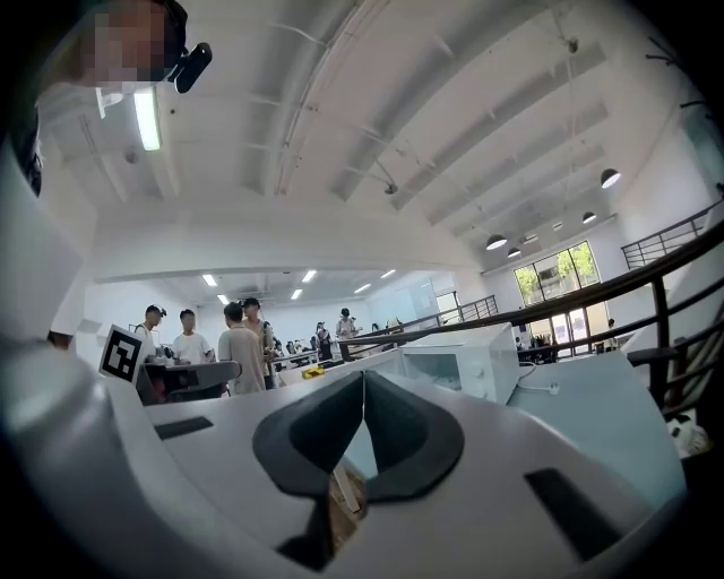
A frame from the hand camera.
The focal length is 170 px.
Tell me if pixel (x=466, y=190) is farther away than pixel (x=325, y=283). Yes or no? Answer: no
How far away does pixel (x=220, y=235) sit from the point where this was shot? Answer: approx. 185 centimetres
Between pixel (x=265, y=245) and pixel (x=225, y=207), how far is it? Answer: approx. 90 centimetres
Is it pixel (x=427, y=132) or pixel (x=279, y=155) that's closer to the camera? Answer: pixel (x=279, y=155)
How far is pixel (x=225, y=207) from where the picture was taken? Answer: approx. 196 centimetres
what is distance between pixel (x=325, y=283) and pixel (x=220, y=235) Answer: approx. 393 centimetres
